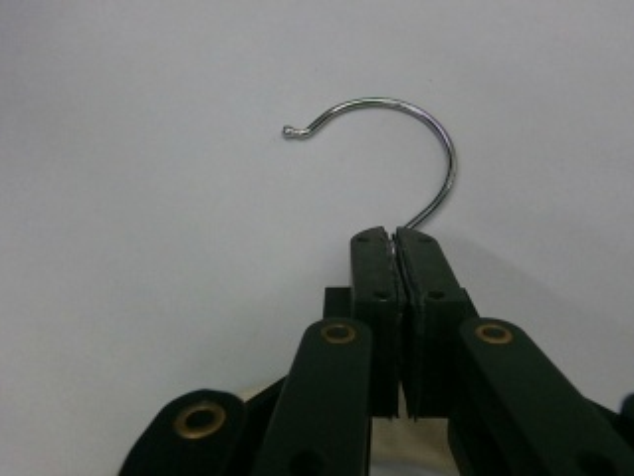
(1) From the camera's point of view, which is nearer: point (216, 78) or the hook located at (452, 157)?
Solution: I'd say the hook located at (452, 157).
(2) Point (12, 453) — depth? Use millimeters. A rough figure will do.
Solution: Close to 105 millimeters.
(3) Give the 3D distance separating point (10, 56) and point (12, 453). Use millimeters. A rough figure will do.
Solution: They're about 136 millimeters apart.
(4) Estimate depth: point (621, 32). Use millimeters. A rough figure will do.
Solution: I'd say 130 millimeters.
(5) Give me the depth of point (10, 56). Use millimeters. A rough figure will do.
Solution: That's 165 millimeters.
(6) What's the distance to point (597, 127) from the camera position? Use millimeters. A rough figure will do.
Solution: The camera is 117 millimeters from point (597, 127).
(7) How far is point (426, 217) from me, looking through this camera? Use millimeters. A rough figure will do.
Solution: 114 millimeters from the camera.
